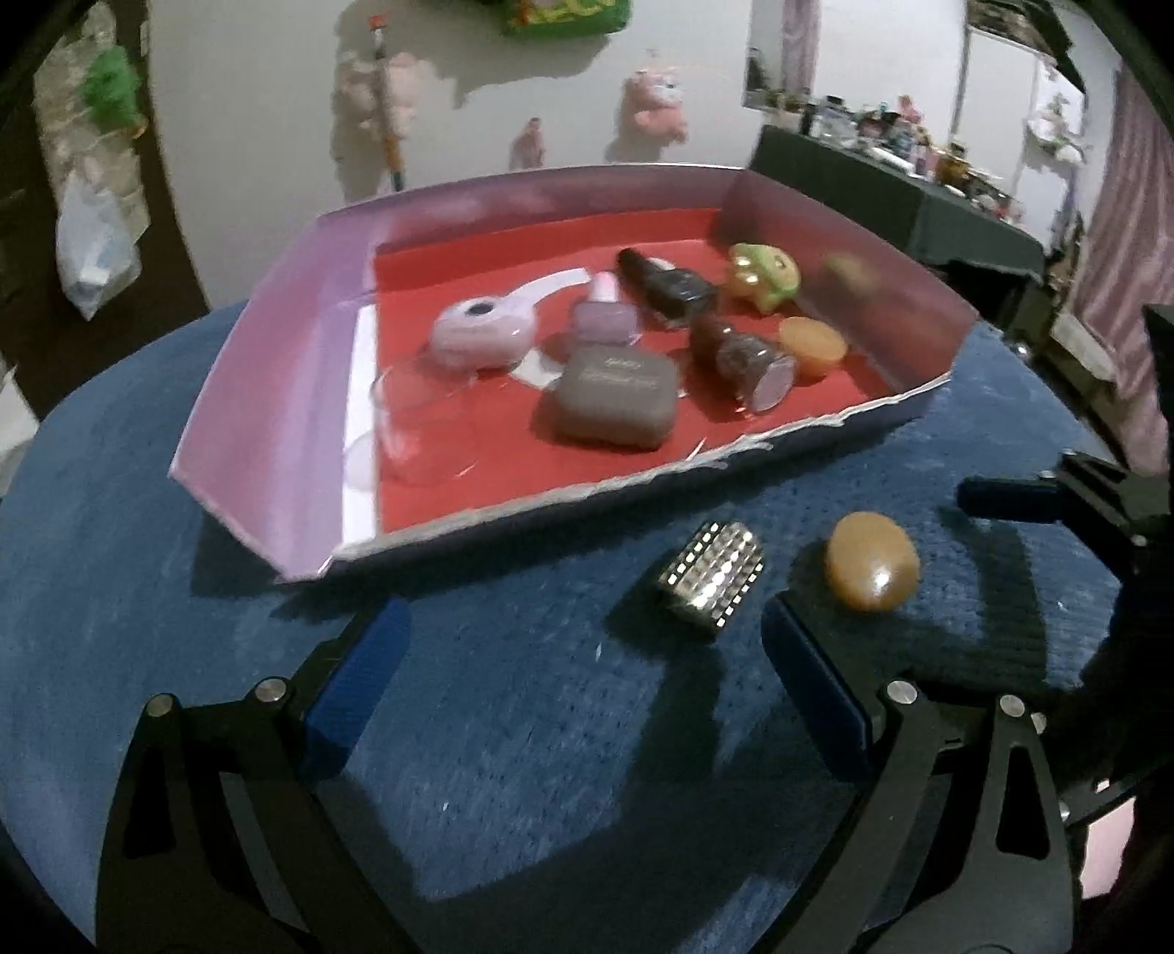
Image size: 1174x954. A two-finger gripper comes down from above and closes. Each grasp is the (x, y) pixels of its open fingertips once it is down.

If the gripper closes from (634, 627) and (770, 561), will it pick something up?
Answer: Yes

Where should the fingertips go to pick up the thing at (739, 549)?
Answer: [[630, 614], [769, 564]]

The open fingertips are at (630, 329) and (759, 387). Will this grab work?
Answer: No

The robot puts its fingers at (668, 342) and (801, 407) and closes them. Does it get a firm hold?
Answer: Yes

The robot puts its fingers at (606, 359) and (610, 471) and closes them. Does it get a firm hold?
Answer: Yes

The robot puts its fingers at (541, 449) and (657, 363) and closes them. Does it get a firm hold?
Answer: Yes

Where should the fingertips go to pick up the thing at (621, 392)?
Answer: [[536, 396], [701, 420]]

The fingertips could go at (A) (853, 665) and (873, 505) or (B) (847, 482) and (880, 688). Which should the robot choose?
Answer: A

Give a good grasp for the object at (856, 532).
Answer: [[808, 516], [911, 633]]

